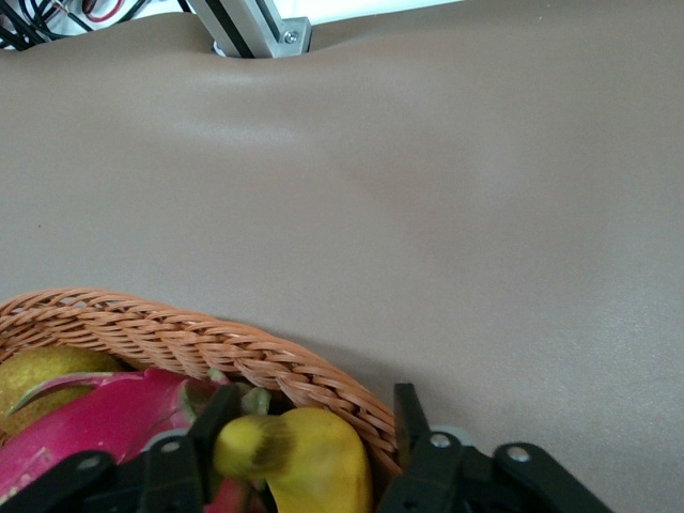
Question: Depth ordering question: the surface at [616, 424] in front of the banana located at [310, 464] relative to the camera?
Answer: No

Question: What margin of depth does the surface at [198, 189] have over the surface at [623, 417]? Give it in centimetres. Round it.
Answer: About 11 centimeters

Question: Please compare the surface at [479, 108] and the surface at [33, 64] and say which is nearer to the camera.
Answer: The surface at [479, 108]

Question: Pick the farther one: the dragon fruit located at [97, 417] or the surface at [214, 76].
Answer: The surface at [214, 76]

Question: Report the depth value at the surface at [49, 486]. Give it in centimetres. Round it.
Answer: About 10 centimeters

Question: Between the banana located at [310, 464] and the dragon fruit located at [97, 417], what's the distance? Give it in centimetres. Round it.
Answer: About 10 centimeters

